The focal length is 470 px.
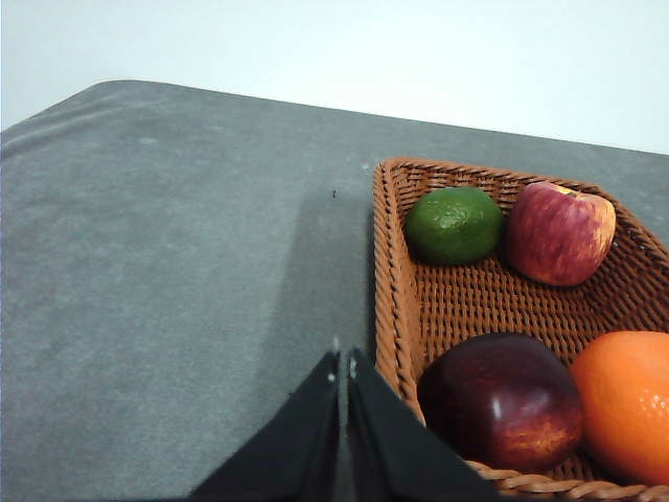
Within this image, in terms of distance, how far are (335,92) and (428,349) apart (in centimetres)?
52.1

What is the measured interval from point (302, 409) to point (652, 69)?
0.781 m

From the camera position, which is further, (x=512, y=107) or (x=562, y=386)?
(x=512, y=107)

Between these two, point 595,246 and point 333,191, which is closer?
point 595,246

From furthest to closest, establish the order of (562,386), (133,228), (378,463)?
(133,228) > (562,386) > (378,463)

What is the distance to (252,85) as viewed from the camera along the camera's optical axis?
709 millimetres

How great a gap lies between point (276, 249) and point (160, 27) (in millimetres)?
477

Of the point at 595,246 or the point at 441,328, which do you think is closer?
the point at 441,328

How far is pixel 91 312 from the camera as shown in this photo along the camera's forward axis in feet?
0.960

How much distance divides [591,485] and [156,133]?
53.8 cm

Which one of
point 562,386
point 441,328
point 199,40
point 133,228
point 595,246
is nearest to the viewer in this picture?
point 562,386

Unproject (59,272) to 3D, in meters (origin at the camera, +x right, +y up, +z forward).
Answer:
(-0.193, -0.015, 0.320)

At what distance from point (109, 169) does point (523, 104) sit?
0.566 m

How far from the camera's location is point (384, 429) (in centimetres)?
8.6

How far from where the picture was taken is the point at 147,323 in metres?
0.290

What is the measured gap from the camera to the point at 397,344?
8.32 inches

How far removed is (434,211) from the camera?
33.7 cm

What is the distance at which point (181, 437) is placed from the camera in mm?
229

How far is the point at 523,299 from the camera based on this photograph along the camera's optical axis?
34.3cm

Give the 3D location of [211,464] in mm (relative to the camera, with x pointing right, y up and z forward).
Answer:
(-63, -99, 220)

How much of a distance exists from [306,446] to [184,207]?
367 millimetres

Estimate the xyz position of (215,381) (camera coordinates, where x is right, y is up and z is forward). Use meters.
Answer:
(-0.072, -0.072, 0.261)

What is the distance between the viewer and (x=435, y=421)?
203mm
